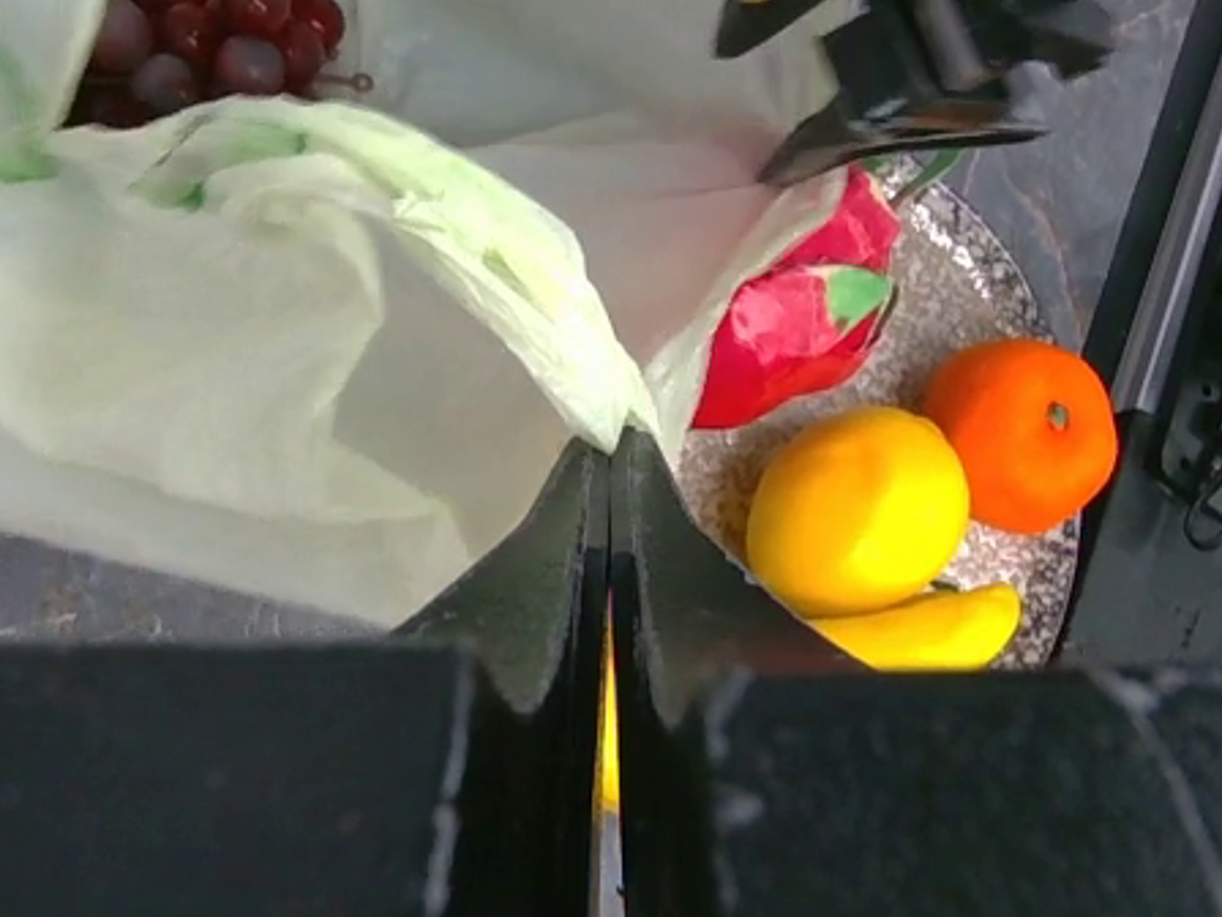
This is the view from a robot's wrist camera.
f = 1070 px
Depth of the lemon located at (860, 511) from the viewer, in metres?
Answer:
0.348 metres
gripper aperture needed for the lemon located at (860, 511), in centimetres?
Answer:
7.5 centimetres
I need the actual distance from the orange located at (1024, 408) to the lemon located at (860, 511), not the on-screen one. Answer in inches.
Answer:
3.3 inches
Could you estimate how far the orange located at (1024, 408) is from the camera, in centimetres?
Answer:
38.8 centimetres
